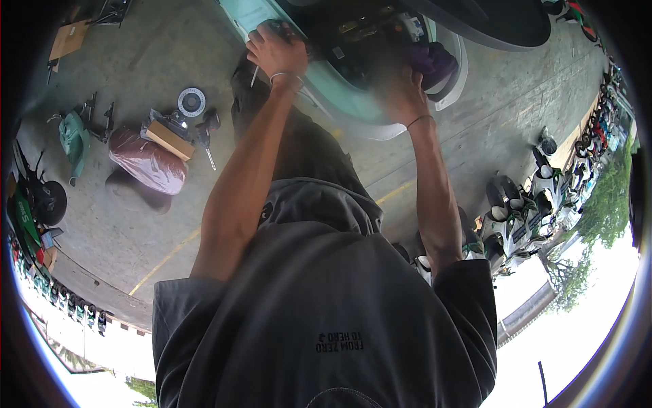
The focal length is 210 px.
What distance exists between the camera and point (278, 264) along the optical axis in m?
0.244

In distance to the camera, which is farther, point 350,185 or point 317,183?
point 350,185

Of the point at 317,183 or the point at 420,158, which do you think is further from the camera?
the point at 317,183

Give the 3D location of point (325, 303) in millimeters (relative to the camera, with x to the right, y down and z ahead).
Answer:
(-1, 107, 206)

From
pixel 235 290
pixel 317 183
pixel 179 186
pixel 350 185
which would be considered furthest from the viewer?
pixel 179 186

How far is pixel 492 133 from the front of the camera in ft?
5.472

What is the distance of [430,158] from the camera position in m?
0.295

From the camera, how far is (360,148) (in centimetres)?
148.1

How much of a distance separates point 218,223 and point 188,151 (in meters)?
1.114

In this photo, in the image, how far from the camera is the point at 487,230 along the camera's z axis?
227.3 cm

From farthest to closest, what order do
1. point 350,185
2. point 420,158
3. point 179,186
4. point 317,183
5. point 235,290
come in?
point 179,186
point 350,185
point 317,183
point 420,158
point 235,290

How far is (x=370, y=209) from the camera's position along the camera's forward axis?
0.464m

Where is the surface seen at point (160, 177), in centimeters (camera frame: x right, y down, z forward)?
(-104.4, -15.9, 99.8)

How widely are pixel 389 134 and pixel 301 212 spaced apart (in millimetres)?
241

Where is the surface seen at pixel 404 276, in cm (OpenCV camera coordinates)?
(10.1, 9.7, 24.8)

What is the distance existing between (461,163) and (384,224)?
1.069 meters

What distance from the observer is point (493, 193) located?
2218 mm

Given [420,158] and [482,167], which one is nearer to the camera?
[420,158]

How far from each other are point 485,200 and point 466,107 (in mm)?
1819

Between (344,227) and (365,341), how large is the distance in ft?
0.846

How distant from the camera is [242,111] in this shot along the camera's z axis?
53.9 centimetres

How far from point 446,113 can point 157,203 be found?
2.382 meters

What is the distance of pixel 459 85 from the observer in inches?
13.88
